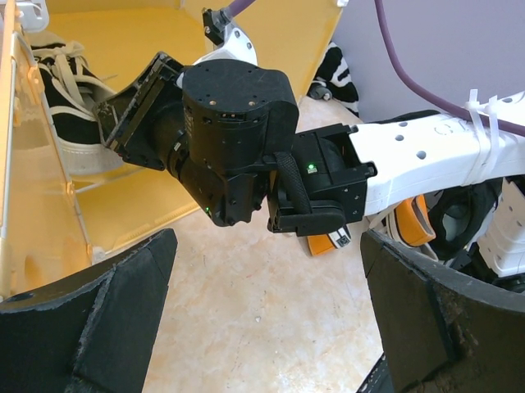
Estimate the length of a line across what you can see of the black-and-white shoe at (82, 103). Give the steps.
True size: about 15.0 cm
Edges: (65, 43), (102, 172)
Size in pixels = sqrt((102 - 65)^2 + (172 - 43)^2) = 134 px
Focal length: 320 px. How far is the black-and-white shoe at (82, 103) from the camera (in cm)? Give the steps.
Distance = focal length * true size / size in pixels = 320 * 15.0 / 134 = 35.8 cm
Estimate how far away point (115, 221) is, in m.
0.49
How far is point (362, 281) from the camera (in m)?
0.56
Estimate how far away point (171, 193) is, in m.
0.55
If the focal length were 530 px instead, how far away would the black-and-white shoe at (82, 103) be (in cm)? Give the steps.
Distance = focal length * true size / size in pixels = 530 * 15.0 / 134 = 59.3 cm
